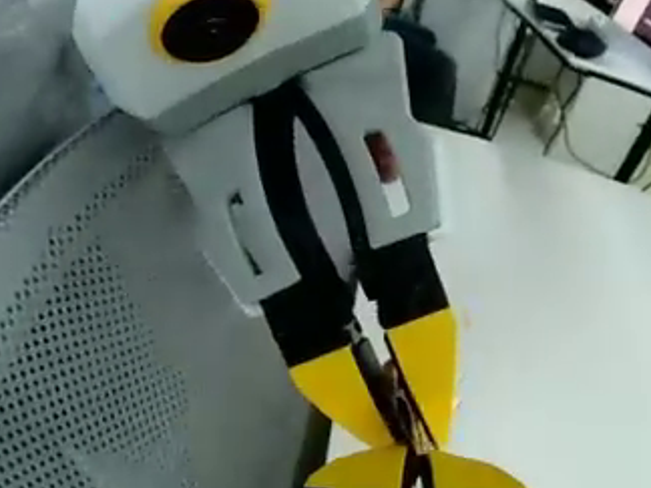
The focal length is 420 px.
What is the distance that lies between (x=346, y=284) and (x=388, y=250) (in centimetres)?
2.0

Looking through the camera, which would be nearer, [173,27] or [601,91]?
[173,27]

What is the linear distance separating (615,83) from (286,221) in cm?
52.8

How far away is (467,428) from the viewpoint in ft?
0.73

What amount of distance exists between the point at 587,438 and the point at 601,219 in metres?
0.27

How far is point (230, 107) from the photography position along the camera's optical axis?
12.3 cm

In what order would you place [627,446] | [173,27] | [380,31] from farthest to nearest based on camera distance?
[627,446], [380,31], [173,27]

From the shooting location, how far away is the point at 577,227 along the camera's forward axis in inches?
14.69

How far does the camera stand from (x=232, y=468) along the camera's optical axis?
199mm

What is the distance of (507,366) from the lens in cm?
25.7

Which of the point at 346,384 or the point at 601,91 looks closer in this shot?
the point at 346,384

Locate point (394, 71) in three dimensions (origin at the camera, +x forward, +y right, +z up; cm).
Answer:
(11.7, 1.9, 5.1)

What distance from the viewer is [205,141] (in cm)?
13.0

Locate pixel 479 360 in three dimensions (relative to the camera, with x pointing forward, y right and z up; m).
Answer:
(0.259, 0.099, -0.077)

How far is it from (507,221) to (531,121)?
1.95 m

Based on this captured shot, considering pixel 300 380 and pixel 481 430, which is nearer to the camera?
pixel 300 380

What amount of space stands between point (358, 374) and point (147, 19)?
0.11 metres

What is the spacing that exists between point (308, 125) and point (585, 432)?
254mm

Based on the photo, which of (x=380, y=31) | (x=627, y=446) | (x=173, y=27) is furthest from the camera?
(x=627, y=446)

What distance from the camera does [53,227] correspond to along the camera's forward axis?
0.423 ft

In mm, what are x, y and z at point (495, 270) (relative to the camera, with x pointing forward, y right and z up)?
(318, 134, -21)

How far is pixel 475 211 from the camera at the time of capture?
0.37 metres

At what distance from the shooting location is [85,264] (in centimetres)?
14.2
